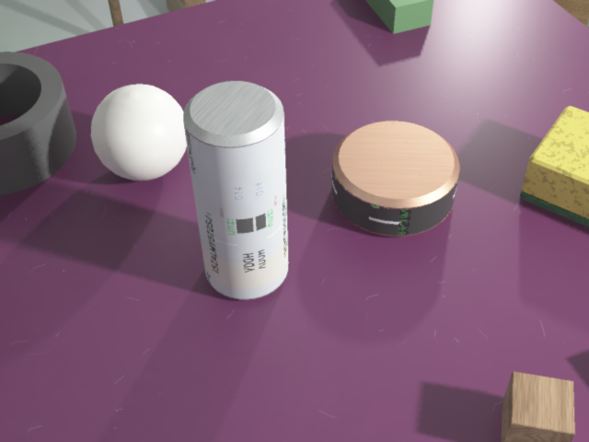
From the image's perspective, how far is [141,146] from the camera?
0.533 meters

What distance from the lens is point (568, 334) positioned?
0.482m

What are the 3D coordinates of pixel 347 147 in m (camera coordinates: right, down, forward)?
(0.036, -0.050, 0.547)

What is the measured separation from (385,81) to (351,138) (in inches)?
4.73

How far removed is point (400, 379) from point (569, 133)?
0.214m

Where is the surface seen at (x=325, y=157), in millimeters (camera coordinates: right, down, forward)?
(23, -46, 592)

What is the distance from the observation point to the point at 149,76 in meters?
0.662

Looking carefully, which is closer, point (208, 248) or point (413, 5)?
point (208, 248)

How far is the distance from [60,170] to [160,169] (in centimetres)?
8.6

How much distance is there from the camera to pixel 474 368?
467 millimetres

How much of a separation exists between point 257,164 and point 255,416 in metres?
0.141

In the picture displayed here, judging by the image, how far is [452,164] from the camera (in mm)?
534

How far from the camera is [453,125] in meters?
0.615

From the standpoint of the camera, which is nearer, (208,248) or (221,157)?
(221,157)

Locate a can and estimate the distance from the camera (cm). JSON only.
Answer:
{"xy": [394, 178], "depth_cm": 52.6}

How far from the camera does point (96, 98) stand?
644 millimetres

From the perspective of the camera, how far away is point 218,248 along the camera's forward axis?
468 millimetres

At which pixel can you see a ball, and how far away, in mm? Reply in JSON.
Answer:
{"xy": [139, 132], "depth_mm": 530}

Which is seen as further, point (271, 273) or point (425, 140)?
point (425, 140)
